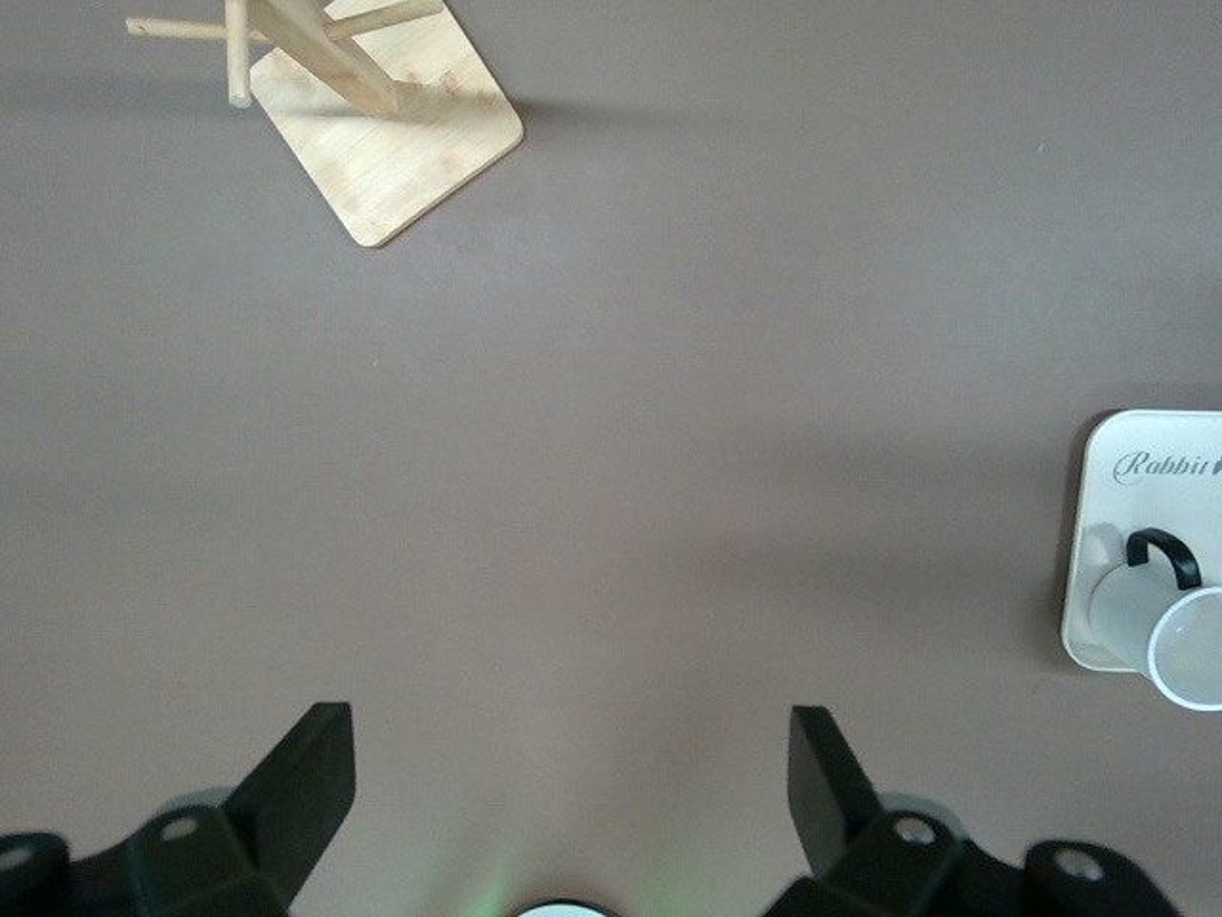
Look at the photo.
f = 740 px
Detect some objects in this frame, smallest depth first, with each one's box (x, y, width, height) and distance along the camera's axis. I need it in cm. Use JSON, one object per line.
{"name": "white mug", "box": [1088, 529, 134, 182], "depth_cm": 53.4}
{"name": "wooden mug rack", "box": [126, 0, 397, 246], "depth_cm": 55.9}
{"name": "white tray", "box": [1062, 411, 160, 261], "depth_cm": 59.5}

